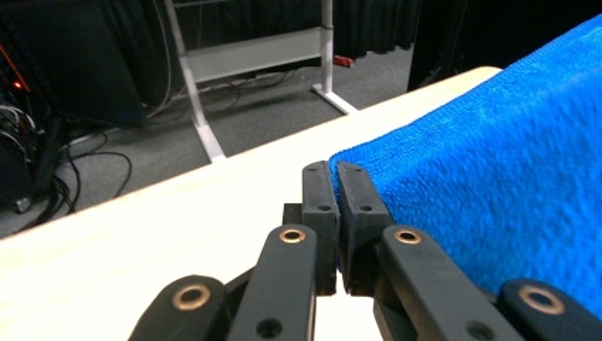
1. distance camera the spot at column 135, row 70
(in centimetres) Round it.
161
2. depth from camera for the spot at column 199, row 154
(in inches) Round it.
56
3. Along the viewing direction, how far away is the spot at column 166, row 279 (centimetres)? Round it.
25
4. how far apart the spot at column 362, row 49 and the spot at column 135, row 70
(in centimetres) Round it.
148
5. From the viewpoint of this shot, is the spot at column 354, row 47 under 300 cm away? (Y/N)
Y
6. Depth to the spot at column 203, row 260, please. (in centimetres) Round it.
26
